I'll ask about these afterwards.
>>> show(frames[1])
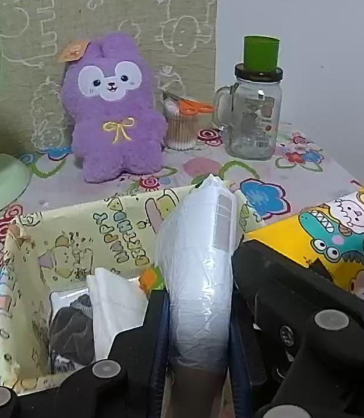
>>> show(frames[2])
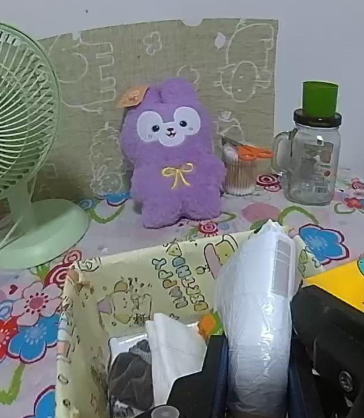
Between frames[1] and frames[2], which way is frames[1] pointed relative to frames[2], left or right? right
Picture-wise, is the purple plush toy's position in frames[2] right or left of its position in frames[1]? right
